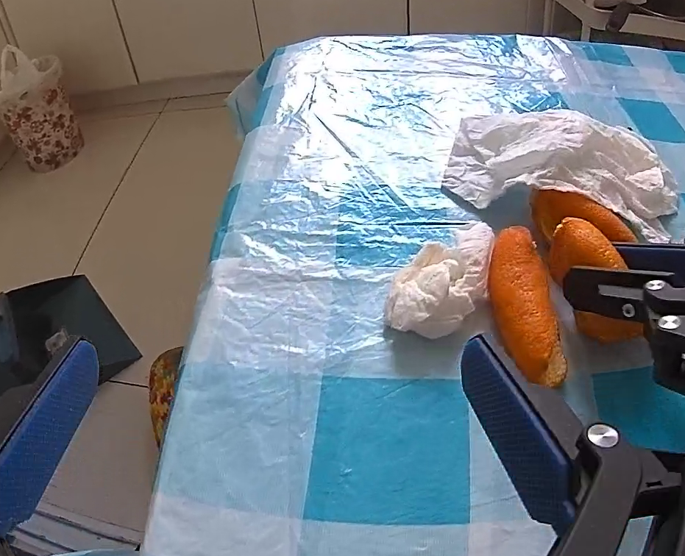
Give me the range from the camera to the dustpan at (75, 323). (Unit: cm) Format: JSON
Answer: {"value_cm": 68.4}
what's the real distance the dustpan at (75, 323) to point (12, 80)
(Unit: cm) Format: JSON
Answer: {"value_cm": 64.7}
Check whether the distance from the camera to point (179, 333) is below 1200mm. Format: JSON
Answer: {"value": true}
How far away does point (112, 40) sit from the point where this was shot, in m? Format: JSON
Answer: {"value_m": 0.974}
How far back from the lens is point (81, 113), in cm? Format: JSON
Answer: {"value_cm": 115.4}
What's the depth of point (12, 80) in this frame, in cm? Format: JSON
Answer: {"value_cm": 79.3}
